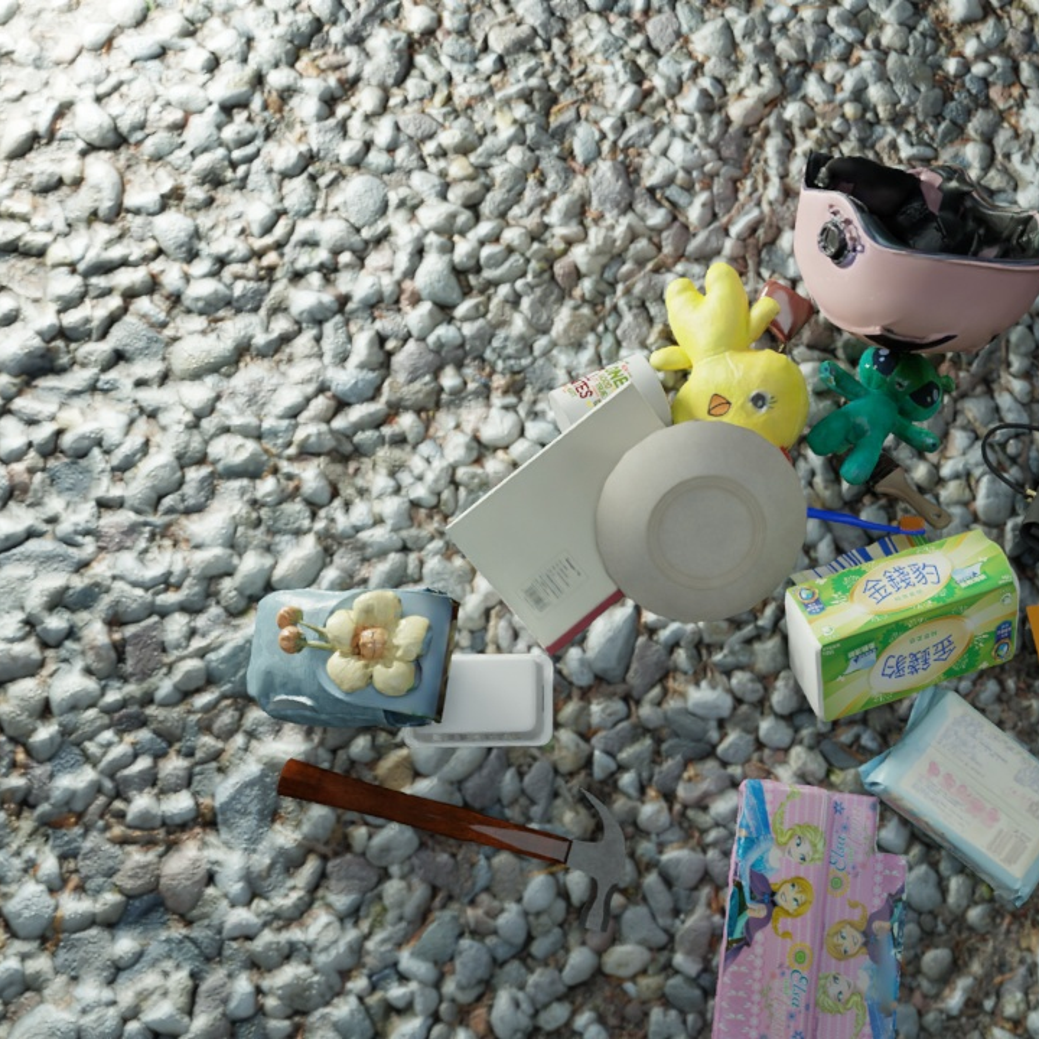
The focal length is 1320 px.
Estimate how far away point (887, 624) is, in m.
1.118
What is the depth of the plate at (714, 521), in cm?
116.2
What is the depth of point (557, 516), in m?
1.165
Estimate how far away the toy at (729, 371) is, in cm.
120.4
